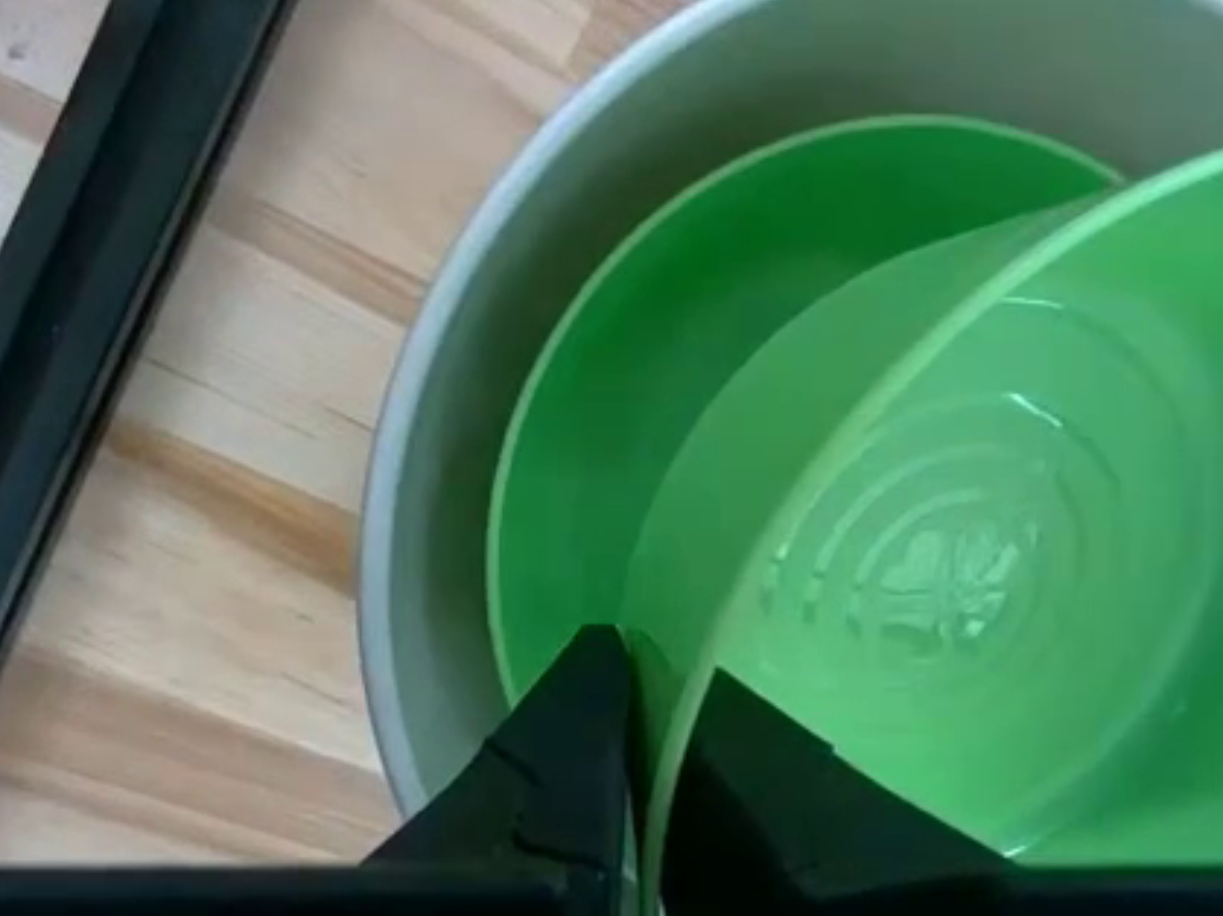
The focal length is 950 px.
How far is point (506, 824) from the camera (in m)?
0.063
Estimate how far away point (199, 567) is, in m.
0.173
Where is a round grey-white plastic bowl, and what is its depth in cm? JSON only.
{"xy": [1139, 62], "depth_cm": 12.7}
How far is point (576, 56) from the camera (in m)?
0.176
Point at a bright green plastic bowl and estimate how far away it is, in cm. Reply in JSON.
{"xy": [868, 188], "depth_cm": 14.3}
